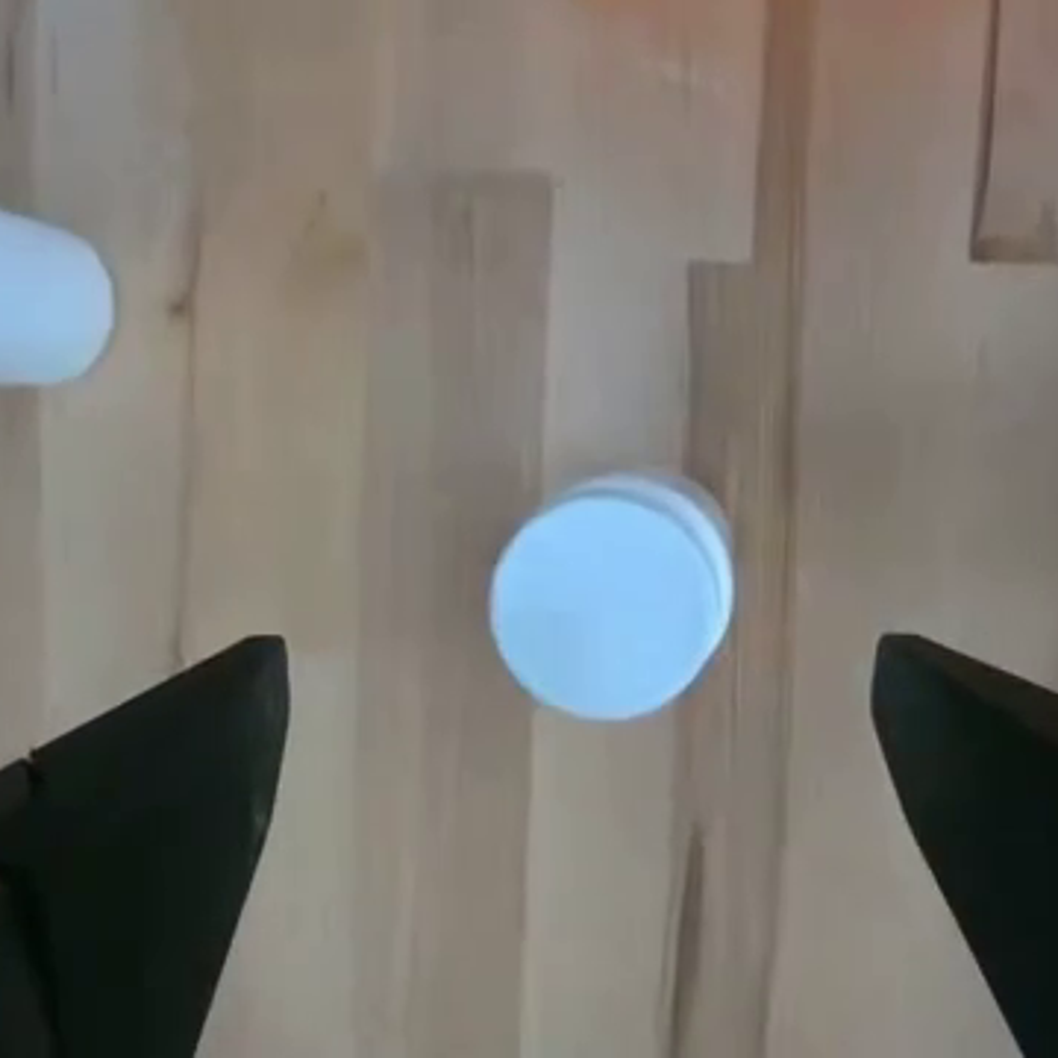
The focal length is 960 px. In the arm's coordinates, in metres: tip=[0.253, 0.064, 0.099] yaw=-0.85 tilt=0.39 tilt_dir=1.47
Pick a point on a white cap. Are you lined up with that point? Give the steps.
White cap: at (615, 574)
Spot straight below the gripper: (656, 626)
Offset right in the image ≈ -0.007 m
Offset up in the image ≈ 0.007 m
Image right, in the arm's axes = (cos(yaw), sin(yaw)) = (cos(-0.85), sin(-0.85)) = (0.660, -0.751)
Image up, in the arm's axes = (-sin(yaw), cos(yaw)) = (0.751, 0.660)
Move = offset right · image right + offset up · image up = -0.007 · (0.660, -0.751) + 0.007 · (0.751, 0.660) = (0.001, 0.010) m
Target = tip + move = (0.253, 0.064) + (0.001, 0.010) = (0.254, 0.074) m
Distance to move = √(0.001² + 0.010²) = 0.010 m
Lined up (within 0.02 m)? 0.010 < 0.02, so yes
